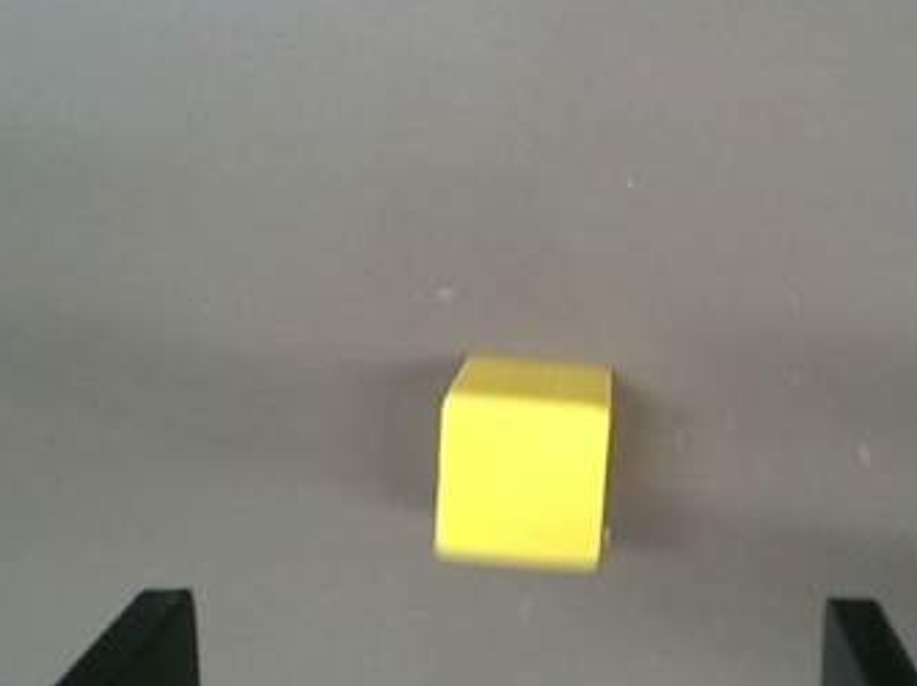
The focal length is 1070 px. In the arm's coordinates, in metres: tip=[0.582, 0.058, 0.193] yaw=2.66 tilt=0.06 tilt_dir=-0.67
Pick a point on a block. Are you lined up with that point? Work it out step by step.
Block: pixel (524, 422)
Where the gripper would land: (590, 351)
Gap right in the picture ≈ -0.017 m
Gap up in the picture ≈ -0.010 m
Picture right, in the arm's axes = (cos(yaw), sin(yaw)) = (cos(2.66), sin(2.66)) = (-0.886, 0.463)
Picture up, in the arm's axes = (-sin(yaw), cos(yaw)) = (-0.463, -0.886)
Move = gap right * picture right + gap up * picture up = -0.017 * (-0.886, 0.463) + (-0.010) * (-0.463, -0.886) = (0.020, 0.001) m
New position = tip + move = (0.582, 0.058) + (0.020, 0.001) = (0.602, 0.059) m
Distance to move = sqrt(0.020^2 + 0.001^2) = 0.02002 m
Lined up (within 0.02 m)? 0.02002 >= 0.02, so no
